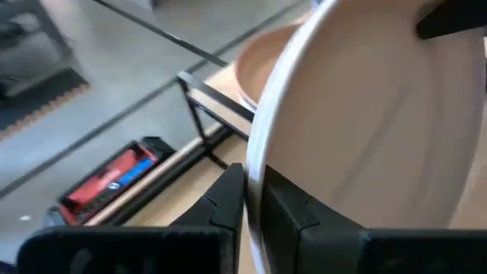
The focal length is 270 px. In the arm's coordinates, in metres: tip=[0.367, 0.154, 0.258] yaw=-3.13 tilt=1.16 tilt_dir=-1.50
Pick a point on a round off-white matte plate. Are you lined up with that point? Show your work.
Round off-white matte plate: at (366, 126)
Where the gripper would land if lowered vertically: (252, 175)
Gap right in the picture ≈ 0.062 m
Gap up in the picture ≈ 0.036 m
Picture right, in the arm's axes = (cos(yaw), sin(yaw)) = (cos(-3.13), sin(-3.13)) = (-1.000, -0.012)
Picture up, in the arm's axes = (-sin(yaw), cos(yaw)) = (0.012, -1.000)
Move = gap right × picture right + gap up × picture up = 0.062 × (-1.000, -0.012) + 0.036 × (0.012, -1.000) = (-0.062, -0.037) m
Target = tip + move = (0.367, 0.154) + (-0.062, -0.037) = (0.305, 0.117) m
Length of the move = √((-0.062)² + (-0.037)²) = 0.072 m
Lined up (within 0.02 m)? 0.072 ≥ 0.02, so no
